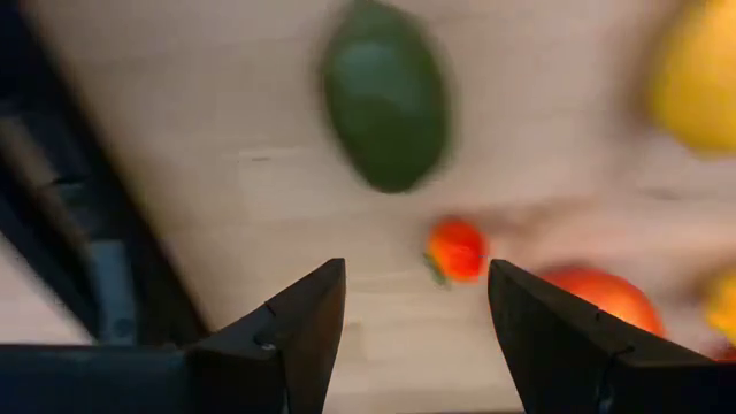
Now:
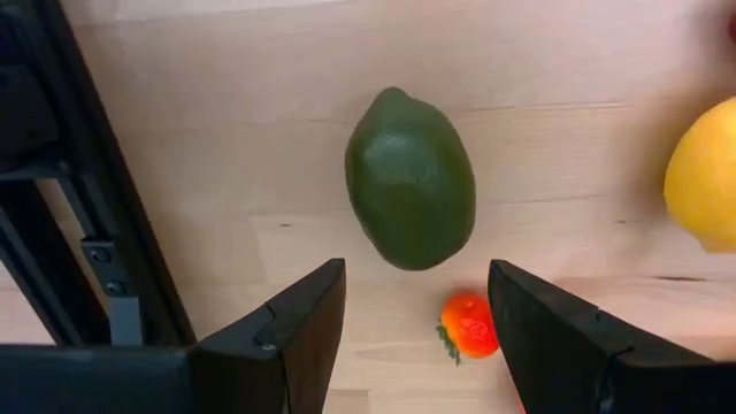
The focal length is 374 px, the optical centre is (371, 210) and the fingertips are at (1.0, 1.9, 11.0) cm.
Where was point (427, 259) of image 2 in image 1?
[408, 178]
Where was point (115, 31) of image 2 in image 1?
out of view
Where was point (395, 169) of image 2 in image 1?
[371, 85]
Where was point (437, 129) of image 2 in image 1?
[413, 43]
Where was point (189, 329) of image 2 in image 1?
[177, 273]
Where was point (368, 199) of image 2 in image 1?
[346, 120]
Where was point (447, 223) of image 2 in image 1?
[428, 137]
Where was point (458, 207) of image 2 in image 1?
[435, 121]
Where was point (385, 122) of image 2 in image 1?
[359, 36]
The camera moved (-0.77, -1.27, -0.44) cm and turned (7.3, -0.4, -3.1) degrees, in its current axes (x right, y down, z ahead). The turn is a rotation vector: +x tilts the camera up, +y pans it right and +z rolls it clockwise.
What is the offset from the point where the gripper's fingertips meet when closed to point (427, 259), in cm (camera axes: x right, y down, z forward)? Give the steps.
In image 1: (408, 178)
Lens distortion: small
Without the rotation = (408, 178) rotated by (-7.3, 0.4, 3.1) degrees = (411, 228)
Parallax in y = 228 − 259 = -31 px
Pixels from centre = 228 − 210 = 18 px
Depth = (focal length × move down − pixels from centre × move ahead) ÷ parallax = (374 × (-1.27) − 18 × (-0.44)) ÷ (-31) = (-474.98 − (-7.92)) ÷ (-31) = -467.06 ÷ (-31) = 15.1 cm
Right of the camera = (x − centre x) × depth ÷ focal length = (427 − 371) × 15.1 ÷ 374 = 2.3 cm
Down from the camera = (y − centre y) × depth ÷ focal length = (259 − 210) × 15.1 ÷ 374 = 2.0 cm
Offset = (right, down, depth) − fingertips = (2.3, 2.0, 15.1) − (1.0, 1.9, 11.0) = (1.3, 0.1, 4.1) cm
Would the fingertips close on that exact spot? no
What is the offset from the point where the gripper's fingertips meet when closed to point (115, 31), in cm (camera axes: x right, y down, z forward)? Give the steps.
In image 1: out of view, so can't triangulate
Depth ≈ 16.6 cm
Right of the camera ≈ -11.5 cm
Down from the camera ≈ -8.1 cm
Offset = (right, down, depth) − fingertips = (-11.5, -8.1, 16.6) − (1.0, 1.9, 11.0) = (-12.5, -10.0, 5.6) cm
Would the fingertips close on that exact spot? no
